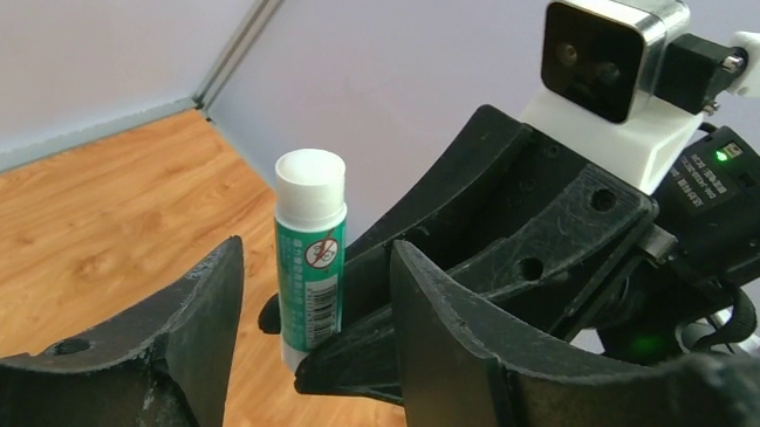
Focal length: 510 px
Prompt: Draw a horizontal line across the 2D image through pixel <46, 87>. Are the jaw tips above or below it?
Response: below

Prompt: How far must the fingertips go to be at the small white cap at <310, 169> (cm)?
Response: approx. 3.2cm

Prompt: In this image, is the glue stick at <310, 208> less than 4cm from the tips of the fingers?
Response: yes

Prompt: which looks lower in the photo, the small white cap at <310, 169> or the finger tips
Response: the finger tips

